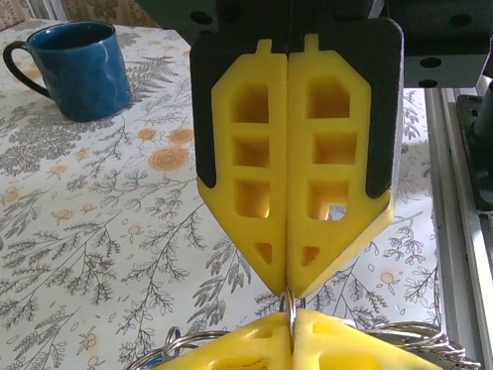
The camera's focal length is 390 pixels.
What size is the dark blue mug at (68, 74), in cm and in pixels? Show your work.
Physical span ≈ 11.5 cm
Endpoints: (27, 86), (122, 59)
Apparent span = √((122 - 27)² + (86 - 59)²) = 99 px
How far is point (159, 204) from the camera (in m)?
0.337
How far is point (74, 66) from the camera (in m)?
0.390
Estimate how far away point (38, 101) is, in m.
0.476
